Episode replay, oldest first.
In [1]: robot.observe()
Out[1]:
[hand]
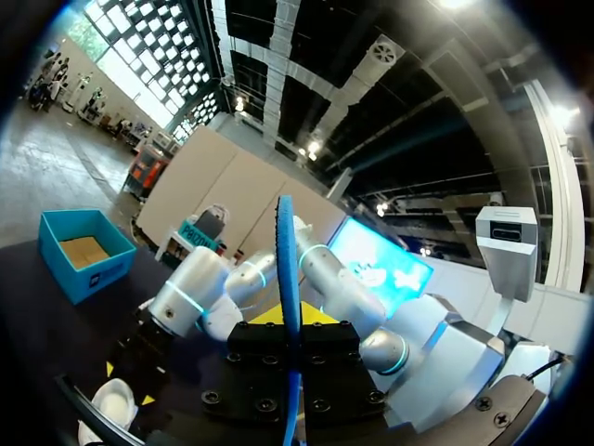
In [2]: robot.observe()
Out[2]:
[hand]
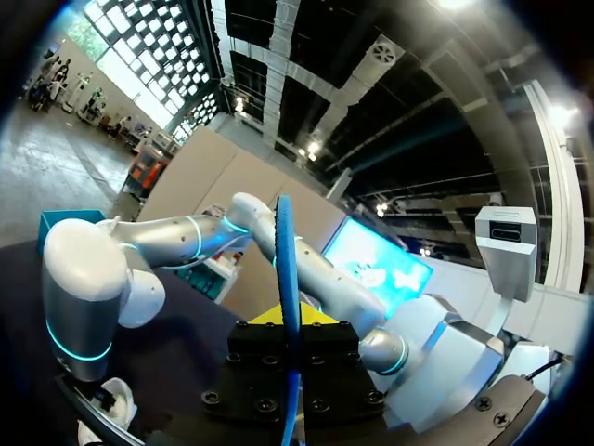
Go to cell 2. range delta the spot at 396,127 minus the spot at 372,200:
-331 cm
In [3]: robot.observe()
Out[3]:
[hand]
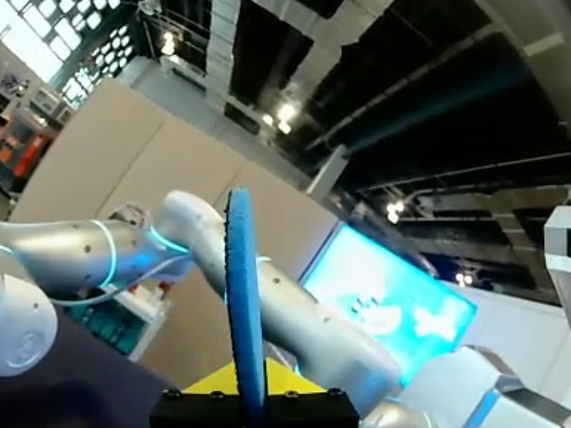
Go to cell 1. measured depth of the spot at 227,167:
226 cm
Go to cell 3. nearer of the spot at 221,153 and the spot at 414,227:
the spot at 221,153
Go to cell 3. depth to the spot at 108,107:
222 cm
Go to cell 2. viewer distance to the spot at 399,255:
165 cm
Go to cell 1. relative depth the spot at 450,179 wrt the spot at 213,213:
216 cm
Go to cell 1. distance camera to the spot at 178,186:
219 cm
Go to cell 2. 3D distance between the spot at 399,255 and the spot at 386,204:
602 cm
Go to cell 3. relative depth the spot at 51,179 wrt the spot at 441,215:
-476 cm
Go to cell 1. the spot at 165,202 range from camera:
216 cm
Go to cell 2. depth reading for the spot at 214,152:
227 cm
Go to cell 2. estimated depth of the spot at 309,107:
509 cm
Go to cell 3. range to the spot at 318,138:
729 cm
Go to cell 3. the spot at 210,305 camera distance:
207 cm
